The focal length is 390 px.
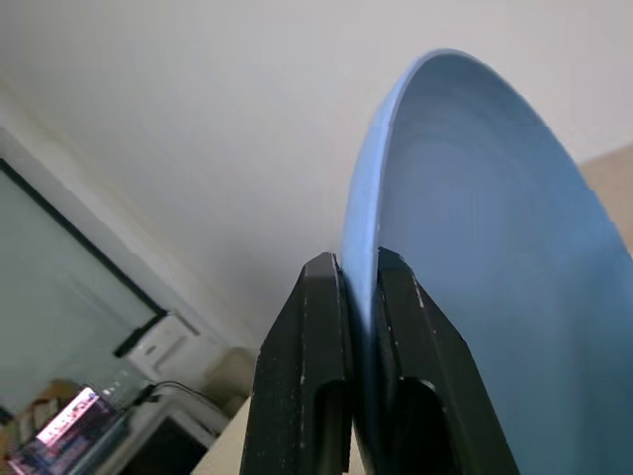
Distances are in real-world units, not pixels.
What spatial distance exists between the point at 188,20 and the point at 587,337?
88.6 cm

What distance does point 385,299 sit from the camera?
0.07m

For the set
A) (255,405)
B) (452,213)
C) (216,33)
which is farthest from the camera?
(216,33)

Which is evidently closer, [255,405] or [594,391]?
[255,405]

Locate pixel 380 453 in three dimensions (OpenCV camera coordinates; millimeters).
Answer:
(12, 36, 65)

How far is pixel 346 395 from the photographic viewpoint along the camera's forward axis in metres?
0.06

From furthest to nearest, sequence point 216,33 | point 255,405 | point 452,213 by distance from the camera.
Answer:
point 216,33, point 452,213, point 255,405

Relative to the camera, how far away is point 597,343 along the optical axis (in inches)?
7.09

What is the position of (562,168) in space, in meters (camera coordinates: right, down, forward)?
(0.126, -0.035, 0.195)

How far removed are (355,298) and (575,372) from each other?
0.15 m

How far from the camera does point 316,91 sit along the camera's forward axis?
0.78 m

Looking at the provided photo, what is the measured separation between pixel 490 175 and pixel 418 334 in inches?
5.12

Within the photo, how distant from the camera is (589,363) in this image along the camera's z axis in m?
0.17

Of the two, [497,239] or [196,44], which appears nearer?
[497,239]

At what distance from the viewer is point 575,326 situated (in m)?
0.18

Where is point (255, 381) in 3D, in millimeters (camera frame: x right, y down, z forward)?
(-9, 23, 63)

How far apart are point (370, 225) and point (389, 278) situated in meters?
0.01

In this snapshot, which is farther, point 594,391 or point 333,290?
point 594,391

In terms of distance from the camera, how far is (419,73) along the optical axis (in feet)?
0.40

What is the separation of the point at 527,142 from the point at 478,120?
0.04 m

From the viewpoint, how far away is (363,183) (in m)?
0.09

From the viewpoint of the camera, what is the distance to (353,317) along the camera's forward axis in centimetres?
7.3
